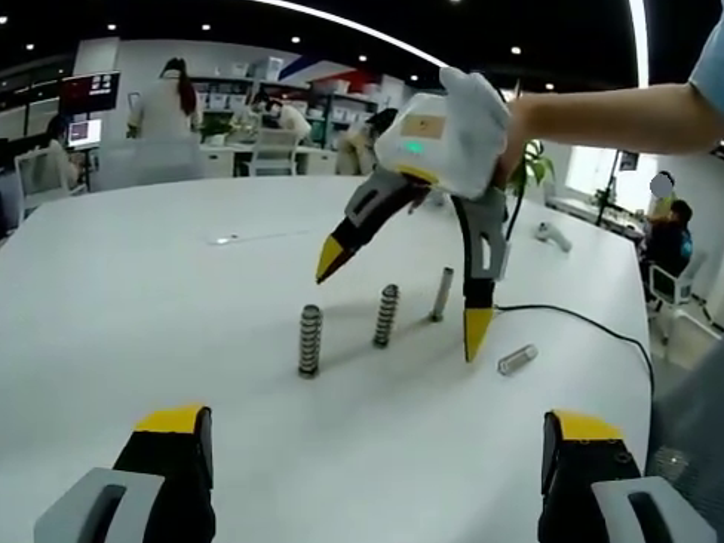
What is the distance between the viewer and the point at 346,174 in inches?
69.08

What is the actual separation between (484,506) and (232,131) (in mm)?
3850

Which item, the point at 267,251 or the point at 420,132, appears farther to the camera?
the point at 267,251

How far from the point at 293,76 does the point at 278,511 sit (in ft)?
20.822

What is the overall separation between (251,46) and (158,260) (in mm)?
5948

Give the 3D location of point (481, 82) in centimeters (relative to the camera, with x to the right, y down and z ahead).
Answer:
(6.4, -10.5, 14.2)

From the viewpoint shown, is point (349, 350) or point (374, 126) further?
point (374, 126)

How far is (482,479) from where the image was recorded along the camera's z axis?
0.152m

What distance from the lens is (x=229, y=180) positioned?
3.115 ft

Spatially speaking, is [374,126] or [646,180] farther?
[646,180]

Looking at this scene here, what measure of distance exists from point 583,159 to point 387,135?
18.195ft

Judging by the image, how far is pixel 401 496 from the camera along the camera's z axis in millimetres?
143

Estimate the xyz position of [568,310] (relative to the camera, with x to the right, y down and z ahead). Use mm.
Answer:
(299, 58, 381)

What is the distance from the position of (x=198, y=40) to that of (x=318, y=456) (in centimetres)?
617.8

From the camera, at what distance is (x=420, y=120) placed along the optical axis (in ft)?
0.536

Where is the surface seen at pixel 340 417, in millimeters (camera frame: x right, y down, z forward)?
(-16, 98, 194)

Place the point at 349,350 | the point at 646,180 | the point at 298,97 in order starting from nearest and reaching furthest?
the point at 349,350, the point at 646,180, the point at 298,97

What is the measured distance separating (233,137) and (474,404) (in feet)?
12.300

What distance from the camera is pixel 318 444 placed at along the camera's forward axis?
6.77 inches

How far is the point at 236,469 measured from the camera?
0.143 metres

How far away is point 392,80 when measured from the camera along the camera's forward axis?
19.329 feet

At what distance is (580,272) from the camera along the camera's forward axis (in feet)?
1.857

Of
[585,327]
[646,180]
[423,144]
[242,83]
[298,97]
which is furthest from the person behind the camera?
[298,97]
